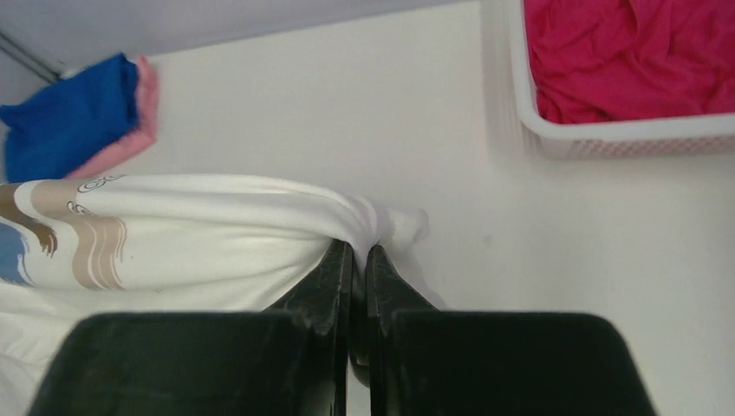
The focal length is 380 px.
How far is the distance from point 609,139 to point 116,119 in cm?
64.8

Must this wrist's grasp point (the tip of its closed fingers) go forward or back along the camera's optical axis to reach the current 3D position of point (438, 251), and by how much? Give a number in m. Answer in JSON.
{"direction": "forward", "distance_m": 0.253}

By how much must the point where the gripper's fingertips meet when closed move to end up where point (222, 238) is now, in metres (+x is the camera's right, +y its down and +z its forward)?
(-0.059, -0.004, 0.008)

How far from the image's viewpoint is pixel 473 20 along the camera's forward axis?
530 millimetres

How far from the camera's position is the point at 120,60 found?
65.9cm

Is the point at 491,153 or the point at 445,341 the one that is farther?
the point at 491,153

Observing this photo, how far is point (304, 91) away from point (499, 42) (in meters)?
0.282

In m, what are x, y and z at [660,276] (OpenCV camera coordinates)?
(0.265, 0.061, 0.338)

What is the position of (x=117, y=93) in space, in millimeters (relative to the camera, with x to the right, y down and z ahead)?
(-407, -187, 598)

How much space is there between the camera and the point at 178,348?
3.2 centimetres

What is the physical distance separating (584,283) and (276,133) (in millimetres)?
421

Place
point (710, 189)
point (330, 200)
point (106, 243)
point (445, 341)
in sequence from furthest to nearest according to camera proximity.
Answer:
point (710, 189)
point (106, 243)
point (330, 200)
point (445, 341)

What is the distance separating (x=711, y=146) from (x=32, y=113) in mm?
979

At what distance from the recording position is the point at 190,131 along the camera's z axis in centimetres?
58.7

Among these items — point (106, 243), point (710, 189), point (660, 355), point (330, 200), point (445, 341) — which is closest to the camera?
point (445, 341)

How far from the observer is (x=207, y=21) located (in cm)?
66.5

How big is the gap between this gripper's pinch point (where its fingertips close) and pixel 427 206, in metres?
0.287

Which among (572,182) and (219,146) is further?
(219,146)

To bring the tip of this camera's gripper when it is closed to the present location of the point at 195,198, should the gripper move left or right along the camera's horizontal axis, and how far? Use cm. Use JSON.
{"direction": "left", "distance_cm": 7.0}

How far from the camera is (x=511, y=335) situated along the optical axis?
1.31 inches

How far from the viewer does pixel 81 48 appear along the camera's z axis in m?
0.756

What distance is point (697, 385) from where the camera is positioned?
0.986 ft

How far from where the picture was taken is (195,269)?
0.162 metres

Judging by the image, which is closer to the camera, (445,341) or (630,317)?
(445,341)

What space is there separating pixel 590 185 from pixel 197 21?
26.96 inches

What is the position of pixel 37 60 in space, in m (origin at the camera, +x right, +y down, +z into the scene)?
(-0.706, -0.317, 0.790)

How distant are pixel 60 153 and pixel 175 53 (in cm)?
26.4
